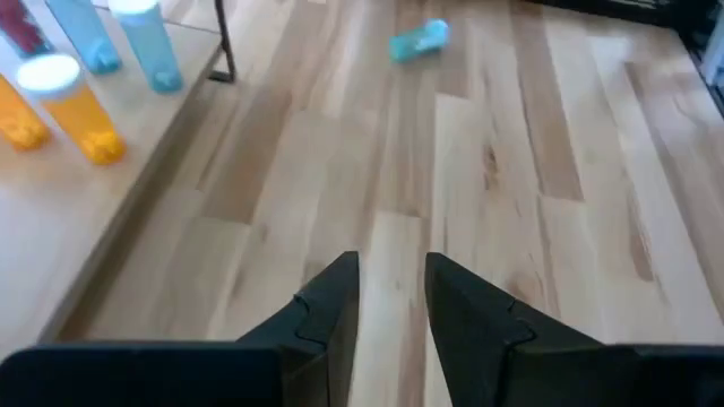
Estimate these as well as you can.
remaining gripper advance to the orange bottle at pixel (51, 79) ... 0.089 m.
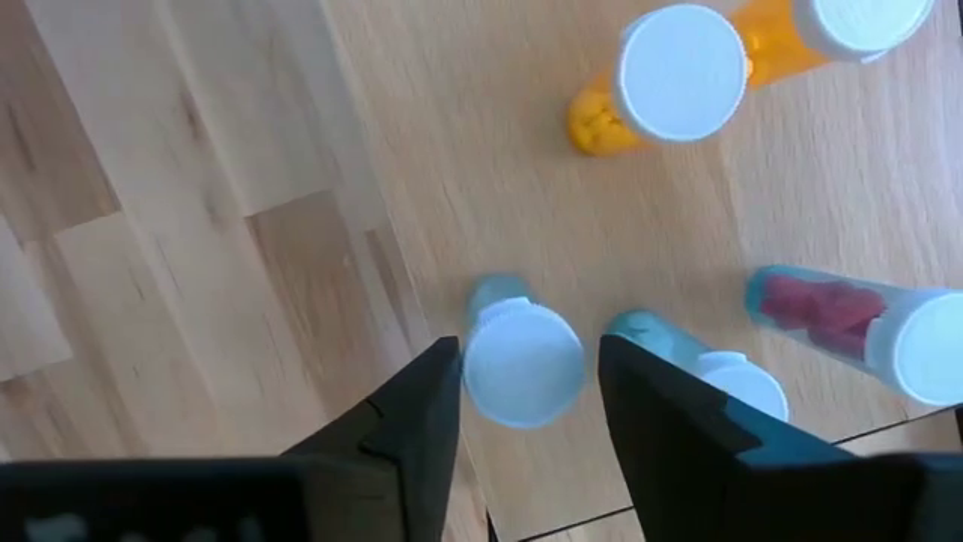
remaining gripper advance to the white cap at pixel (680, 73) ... 0.007 m.
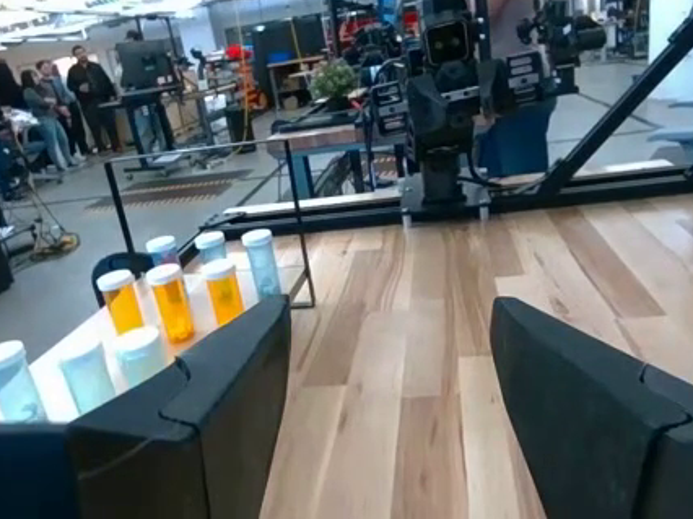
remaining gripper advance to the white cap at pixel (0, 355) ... 0.188 m.
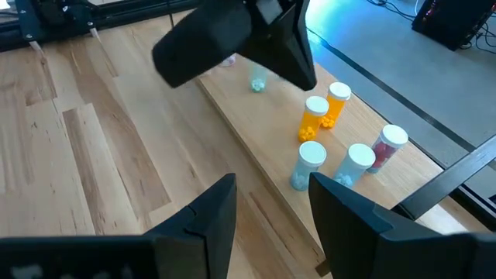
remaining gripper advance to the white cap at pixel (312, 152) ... 0.127 m.
